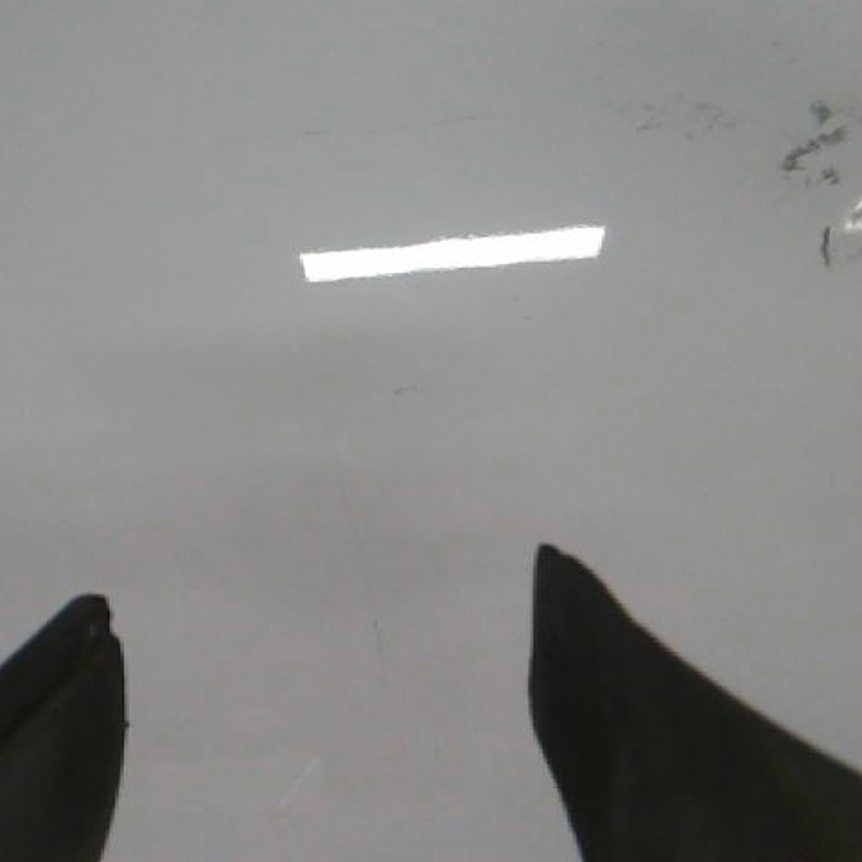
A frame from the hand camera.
Robot self-check: advance 16 centimetres in gripper direction; still short of the whiteboard @ 320,433? Yes or no? Yes.
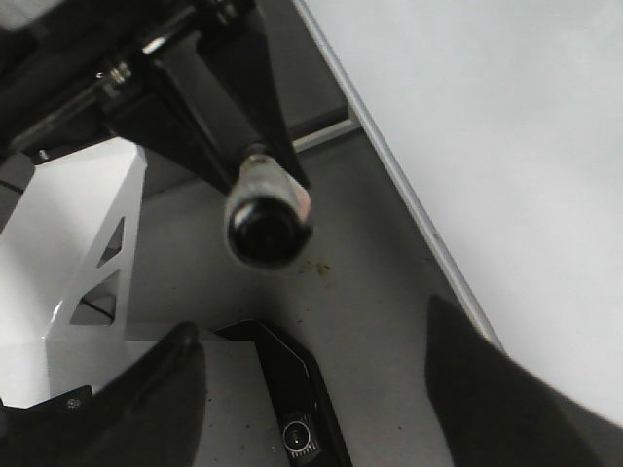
Robot self-check: advance 77 centimetres in gripper direction; still short of the white bracket @ 88,262? Yes or no? No.
